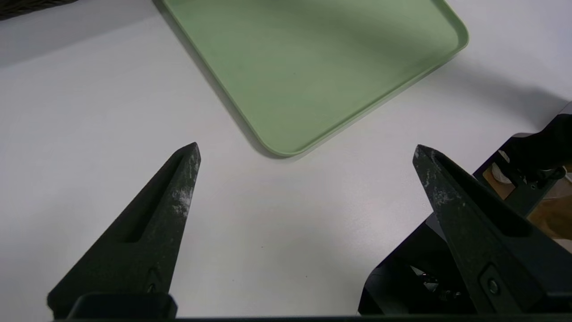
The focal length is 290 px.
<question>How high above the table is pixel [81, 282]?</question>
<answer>20.9 cm.</answer>
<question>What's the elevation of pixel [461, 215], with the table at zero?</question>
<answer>21.0 cm.</answer>
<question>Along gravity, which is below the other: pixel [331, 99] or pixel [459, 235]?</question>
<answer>Pixel [331, 99].</answer>
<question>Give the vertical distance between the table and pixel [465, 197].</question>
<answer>21.3 cm.</answer>
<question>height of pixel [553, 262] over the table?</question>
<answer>23.1 cm.</answer>
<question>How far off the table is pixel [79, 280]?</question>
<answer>20.8 cm.</answer>
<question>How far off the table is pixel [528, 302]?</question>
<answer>22.8 cm.</answer>
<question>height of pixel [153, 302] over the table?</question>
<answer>21.6 cm.</answer>
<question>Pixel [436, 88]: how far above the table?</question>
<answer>0.0 cm.</answer>
